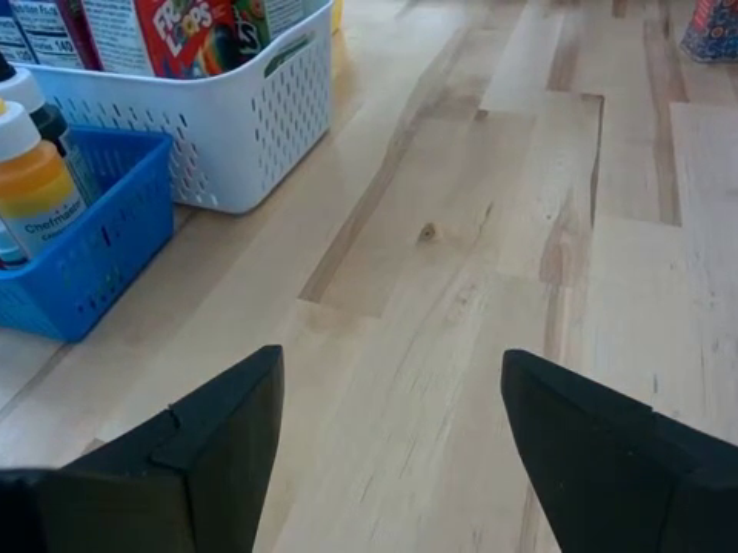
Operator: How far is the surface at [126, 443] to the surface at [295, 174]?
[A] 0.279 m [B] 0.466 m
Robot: [A]
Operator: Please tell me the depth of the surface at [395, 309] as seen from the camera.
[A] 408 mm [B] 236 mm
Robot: [B]
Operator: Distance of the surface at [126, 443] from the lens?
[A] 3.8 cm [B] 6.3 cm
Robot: [B]
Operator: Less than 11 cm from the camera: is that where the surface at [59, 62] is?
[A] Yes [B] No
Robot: [B]
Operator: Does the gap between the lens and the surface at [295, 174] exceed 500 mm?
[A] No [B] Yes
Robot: [A]
